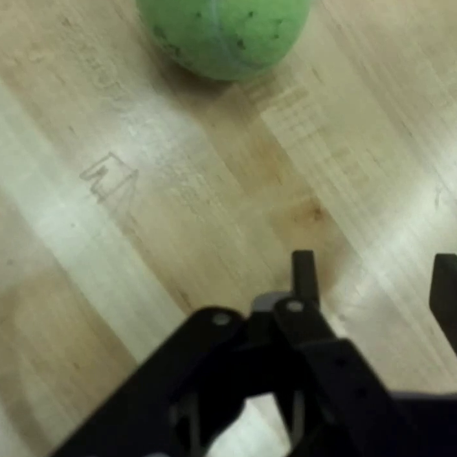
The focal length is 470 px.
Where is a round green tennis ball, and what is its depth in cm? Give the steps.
Position in the image: (228, 37)
Opposite edges: (155, 40), (295, 40)
Size in the image = 295 − 155 = 140 px
Physical size ≈ 5.1 cm
Distance = focal length × physical size / size in the image = 470 × 5.1 / 140 = 17.1 cm
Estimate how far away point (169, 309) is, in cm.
20.3
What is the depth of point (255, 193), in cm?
21.4
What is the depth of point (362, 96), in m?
0.228
